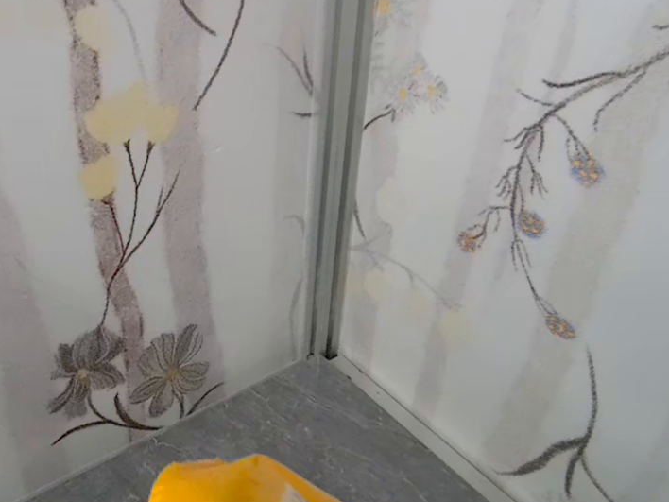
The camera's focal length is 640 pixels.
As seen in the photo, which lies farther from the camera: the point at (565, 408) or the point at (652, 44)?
The point at (565, 408).

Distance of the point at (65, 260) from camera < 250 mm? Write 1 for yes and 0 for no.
0

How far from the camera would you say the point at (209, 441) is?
662 mm.

